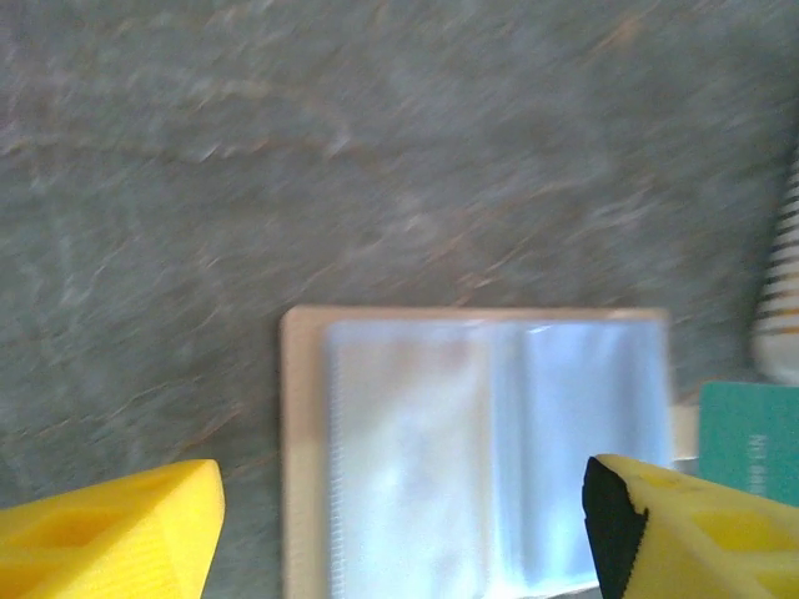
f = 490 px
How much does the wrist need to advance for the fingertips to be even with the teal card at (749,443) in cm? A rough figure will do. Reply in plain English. Looks like 2 centimetres.
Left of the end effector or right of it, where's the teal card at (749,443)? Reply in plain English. Right.
